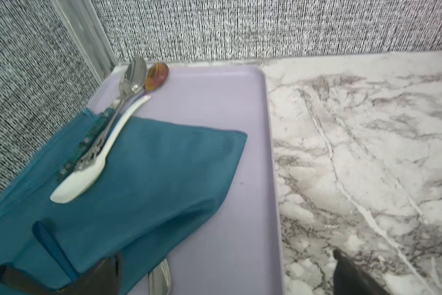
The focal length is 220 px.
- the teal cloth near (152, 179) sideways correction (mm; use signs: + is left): 75
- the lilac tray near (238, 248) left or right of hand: right
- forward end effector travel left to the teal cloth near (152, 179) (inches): 5.6
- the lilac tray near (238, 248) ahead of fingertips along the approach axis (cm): 7.8
